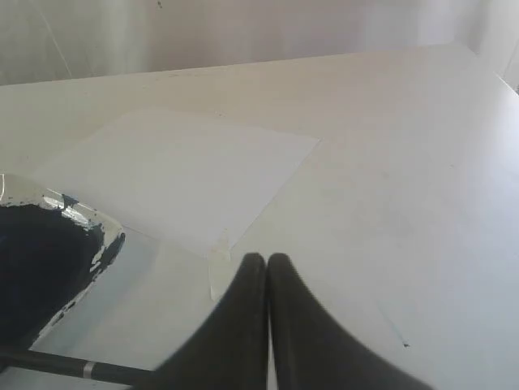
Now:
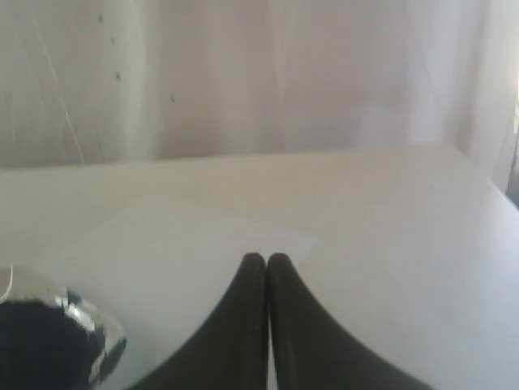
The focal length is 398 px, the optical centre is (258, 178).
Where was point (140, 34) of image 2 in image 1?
out of view
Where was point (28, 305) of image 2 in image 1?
[24, 209]
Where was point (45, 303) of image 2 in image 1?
[41, 207]
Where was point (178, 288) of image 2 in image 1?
[175, 191]
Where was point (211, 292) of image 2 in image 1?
[208, 193]
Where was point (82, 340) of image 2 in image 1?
[81, 236]
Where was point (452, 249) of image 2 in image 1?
[455, 145]
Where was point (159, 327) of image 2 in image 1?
[158, 226]
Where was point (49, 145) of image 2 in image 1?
[33, 60]
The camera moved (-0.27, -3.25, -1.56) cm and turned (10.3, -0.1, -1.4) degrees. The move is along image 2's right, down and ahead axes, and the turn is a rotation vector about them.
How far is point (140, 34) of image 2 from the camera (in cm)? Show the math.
Same point in image 1: out of view, so can't triangulate
Depth by eye ≈ 78.3 cm
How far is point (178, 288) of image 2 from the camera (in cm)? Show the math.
Same point in image 1: (175, 191)
Lens distortion: small
Without the rotation = (175, 191) rotated by (-10.3, 0.1, 1.4) degrees = (173, 262)
Shift in y = 262 - 288 = -26 px
Pixels from centre = 262 - 178 = 84 px
Depth = (focal length × move down - pixels from centre × move ahead) / shift = (398 × (-3.25) - 84 × (-1.56)) / (-26) = (-1293.5 - (-131.04)) / (-26) = -1162.46 / (-26) = 44.7 cm
